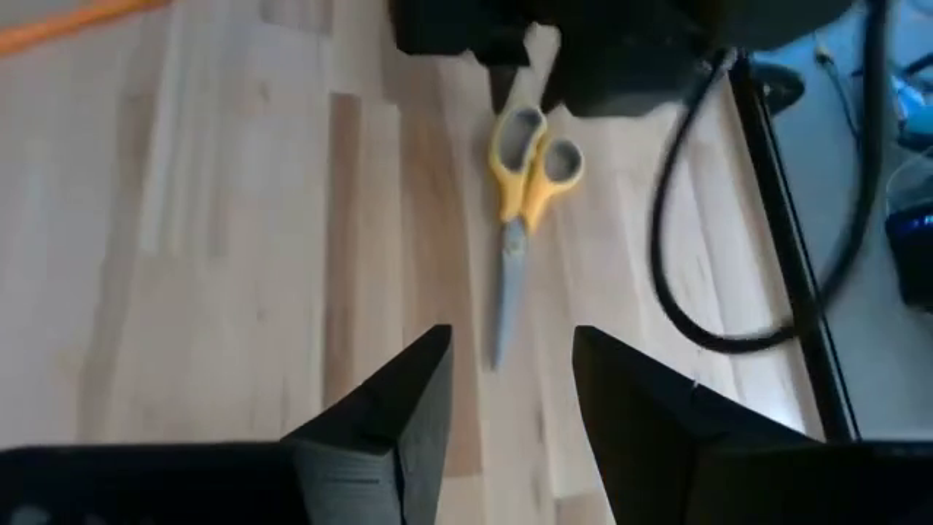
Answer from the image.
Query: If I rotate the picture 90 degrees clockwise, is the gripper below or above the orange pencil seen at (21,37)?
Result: Below.
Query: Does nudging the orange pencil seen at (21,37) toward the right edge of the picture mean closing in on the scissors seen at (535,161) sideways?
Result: Yes.
